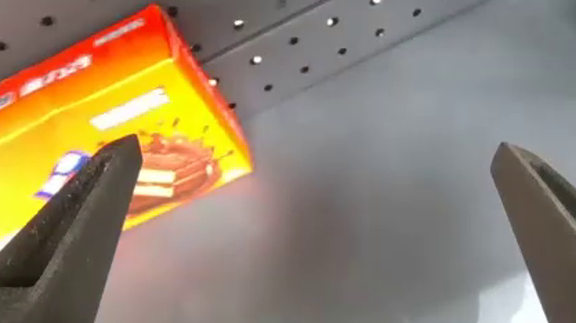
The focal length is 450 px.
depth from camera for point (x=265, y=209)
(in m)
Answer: 0.253 m
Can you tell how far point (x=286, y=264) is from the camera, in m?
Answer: 0.235 m
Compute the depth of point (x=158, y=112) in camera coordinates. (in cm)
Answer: 19.9 cm
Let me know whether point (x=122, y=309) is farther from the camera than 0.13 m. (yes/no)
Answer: Yes
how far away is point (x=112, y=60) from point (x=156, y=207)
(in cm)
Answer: 9.6 cm
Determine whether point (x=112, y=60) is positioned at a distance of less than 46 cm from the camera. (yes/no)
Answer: Yes
